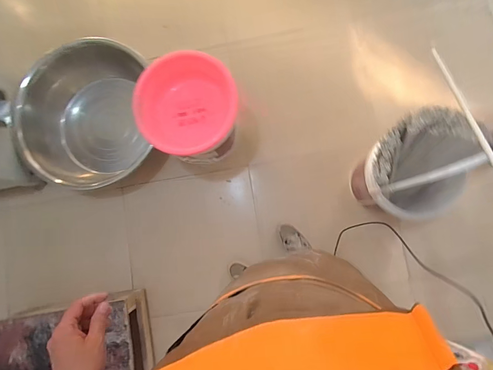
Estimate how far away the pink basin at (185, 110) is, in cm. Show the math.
Edge pixels: (132, 103), (238, 103)
Real size ≈ 38.5 cm
Size in pixels = 238 - 132 = 106 px
Focal length ≈ 290 px
Depth = focal length · real size / size in pixels = 290 · 38.5 / 106 = 105.3 cm
